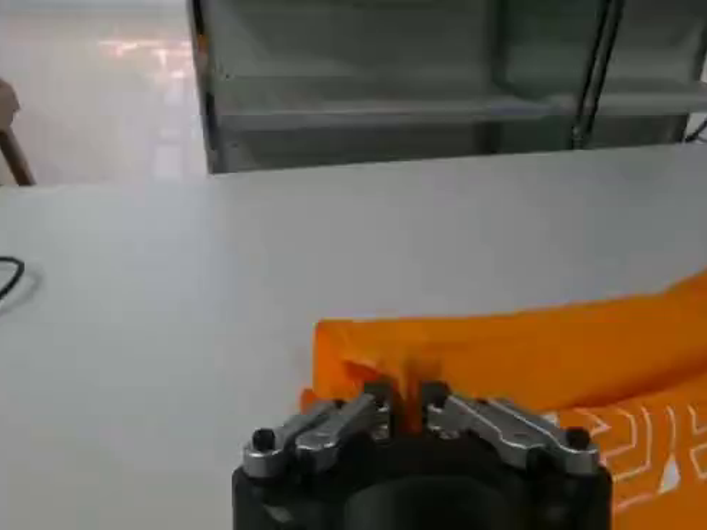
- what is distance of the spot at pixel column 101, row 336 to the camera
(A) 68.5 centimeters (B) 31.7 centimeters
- (B) 31.7 centimeters
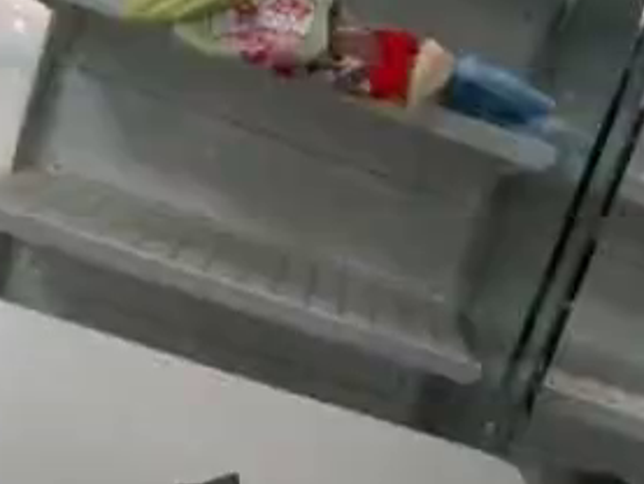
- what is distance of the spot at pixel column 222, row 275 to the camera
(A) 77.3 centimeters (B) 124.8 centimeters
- (B) 124.8 centimeters
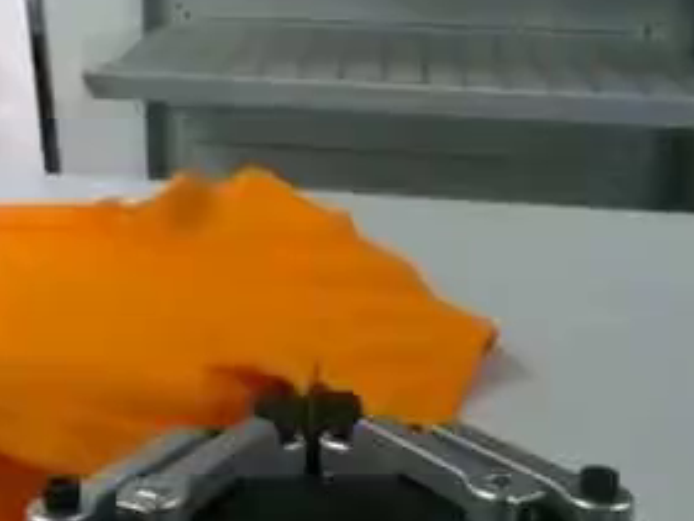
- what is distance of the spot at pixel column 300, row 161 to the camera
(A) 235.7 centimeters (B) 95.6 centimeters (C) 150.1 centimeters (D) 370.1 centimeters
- (C) 150.1 centimeters
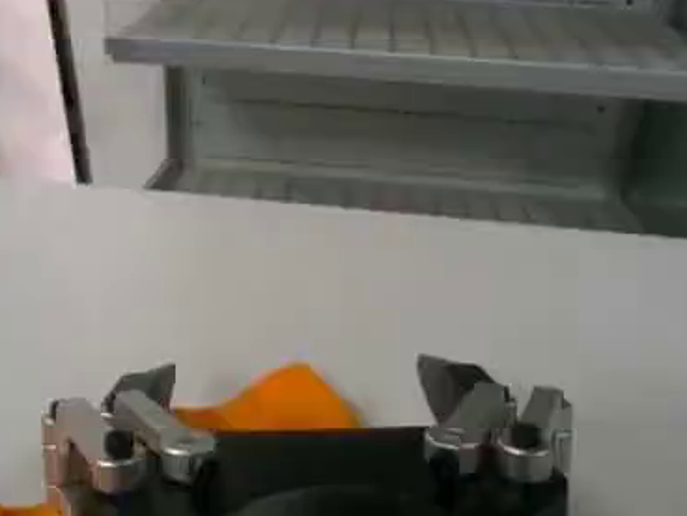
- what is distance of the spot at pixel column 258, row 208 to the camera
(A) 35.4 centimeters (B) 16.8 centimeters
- (A) 35.4 centimeters
